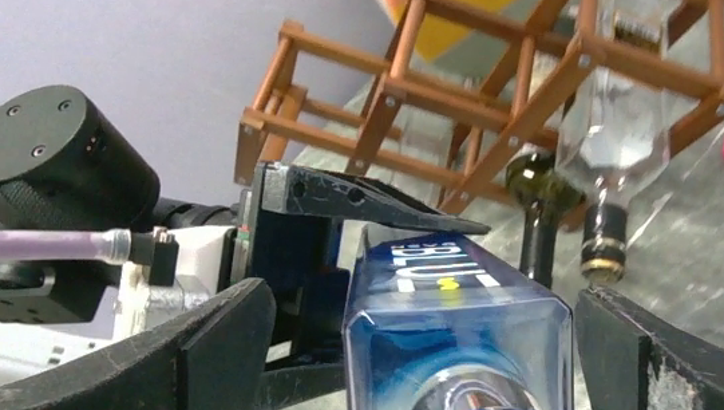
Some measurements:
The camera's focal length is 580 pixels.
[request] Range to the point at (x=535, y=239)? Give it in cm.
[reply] Approximately 47.7cm.
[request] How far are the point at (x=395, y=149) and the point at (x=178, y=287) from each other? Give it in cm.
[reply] ~50.1cm
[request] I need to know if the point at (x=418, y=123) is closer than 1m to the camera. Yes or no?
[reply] yes
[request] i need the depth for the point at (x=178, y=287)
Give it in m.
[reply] 0.224m.
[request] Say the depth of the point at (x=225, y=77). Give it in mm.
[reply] Estimated at 821mm.
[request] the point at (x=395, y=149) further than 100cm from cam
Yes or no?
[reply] no
